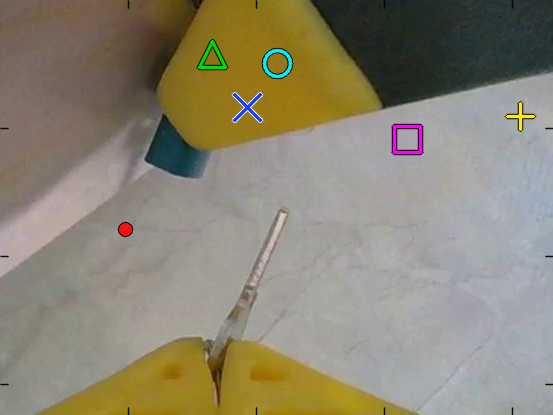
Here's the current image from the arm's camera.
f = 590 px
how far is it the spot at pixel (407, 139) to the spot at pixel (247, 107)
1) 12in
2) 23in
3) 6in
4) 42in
1
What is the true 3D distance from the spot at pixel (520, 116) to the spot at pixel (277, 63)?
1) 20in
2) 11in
1
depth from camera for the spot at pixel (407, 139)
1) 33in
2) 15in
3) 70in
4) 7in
2
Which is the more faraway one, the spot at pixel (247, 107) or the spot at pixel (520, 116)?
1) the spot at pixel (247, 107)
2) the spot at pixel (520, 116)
2
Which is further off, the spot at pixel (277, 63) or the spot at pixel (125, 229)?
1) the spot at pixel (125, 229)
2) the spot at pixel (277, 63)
1
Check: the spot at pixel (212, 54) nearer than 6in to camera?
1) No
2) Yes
2
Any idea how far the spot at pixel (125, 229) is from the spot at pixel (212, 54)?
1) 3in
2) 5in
2
